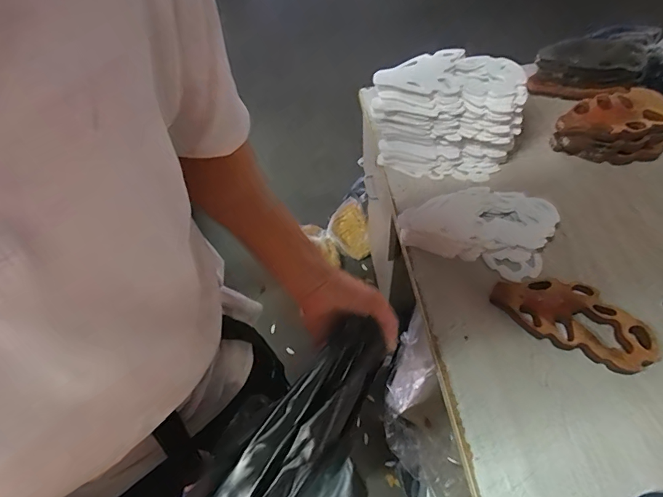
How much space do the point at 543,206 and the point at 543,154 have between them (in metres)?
0.191

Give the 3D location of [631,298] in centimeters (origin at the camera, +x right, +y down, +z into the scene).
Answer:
(47.0, 7.8, 65.8)

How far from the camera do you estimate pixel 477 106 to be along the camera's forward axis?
26.67 inches

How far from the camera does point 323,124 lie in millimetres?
2042

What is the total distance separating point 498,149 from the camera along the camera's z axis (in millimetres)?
755

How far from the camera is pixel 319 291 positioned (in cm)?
47.6

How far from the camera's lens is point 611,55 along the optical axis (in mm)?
834

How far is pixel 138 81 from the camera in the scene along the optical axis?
0.822ft

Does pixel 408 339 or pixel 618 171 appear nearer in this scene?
pixel 618 171

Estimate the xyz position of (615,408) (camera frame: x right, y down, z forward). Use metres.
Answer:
(0.388, 0.218, 0.575)

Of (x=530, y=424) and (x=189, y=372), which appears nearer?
(x=189, y=372)

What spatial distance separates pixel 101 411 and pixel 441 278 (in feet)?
1.691

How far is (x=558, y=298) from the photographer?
0.634 m

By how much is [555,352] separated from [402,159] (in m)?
0.414

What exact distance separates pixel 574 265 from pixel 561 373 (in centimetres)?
19.7

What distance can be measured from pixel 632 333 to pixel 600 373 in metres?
0.075

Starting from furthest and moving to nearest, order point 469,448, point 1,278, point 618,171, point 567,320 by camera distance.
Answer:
point 618,171
point 567,320
point 469,448
point 1,278

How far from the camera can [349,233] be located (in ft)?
5.249

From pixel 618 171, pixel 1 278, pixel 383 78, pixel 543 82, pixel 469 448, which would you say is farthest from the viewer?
pixel 543 82

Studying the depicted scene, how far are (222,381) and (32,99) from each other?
0.411 meters

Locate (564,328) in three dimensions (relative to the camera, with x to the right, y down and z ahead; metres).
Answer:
(0.343, 0.118, 0.621)

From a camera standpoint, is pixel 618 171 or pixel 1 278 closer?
pixel 1 278

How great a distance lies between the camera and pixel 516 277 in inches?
26.79
